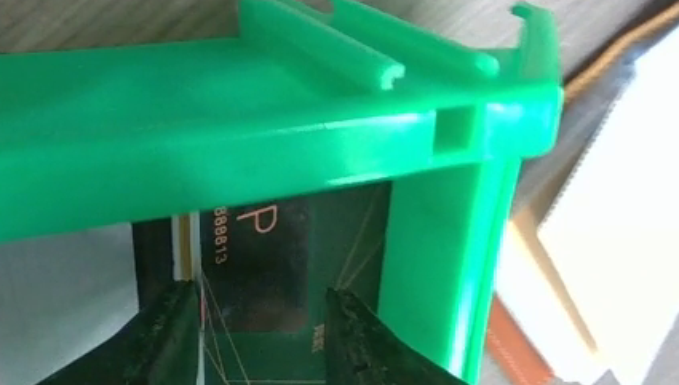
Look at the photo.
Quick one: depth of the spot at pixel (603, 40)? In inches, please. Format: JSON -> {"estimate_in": 8.0}
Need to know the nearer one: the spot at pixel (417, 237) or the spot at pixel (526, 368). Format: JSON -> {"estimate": "spot at pixel (417, 237)"}
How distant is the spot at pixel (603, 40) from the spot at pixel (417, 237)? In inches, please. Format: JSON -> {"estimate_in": 3.6}
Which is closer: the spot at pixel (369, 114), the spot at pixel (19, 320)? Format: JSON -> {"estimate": "spot at pixel (369, 114)"}
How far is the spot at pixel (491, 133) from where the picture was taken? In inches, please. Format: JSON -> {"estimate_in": 4.1}
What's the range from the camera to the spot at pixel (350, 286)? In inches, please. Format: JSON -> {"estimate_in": 6.7}
